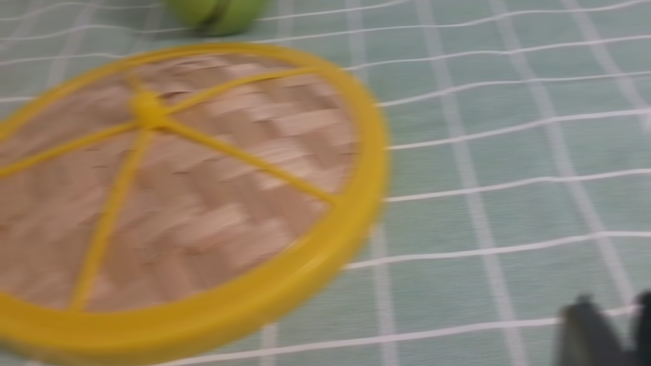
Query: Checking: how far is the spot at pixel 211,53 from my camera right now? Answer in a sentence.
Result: I'd say 40.4 cm.
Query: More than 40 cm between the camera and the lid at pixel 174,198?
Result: no
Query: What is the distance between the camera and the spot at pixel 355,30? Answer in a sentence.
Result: It's about 43.5 cm away.
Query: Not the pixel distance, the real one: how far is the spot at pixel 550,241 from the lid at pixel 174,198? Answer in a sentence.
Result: It's about 16.3 cm.
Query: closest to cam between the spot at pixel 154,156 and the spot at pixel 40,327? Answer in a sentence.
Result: The spot at pixel 40,327 is closer.
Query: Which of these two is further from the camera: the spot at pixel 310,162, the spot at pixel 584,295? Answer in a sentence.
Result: The spot at pixel 310,162 is further.
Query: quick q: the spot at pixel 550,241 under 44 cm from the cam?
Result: yes
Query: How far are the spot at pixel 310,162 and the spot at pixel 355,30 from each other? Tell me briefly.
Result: About 16.1 cm apart.
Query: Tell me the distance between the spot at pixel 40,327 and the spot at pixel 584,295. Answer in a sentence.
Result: It's about 21.2 cm.
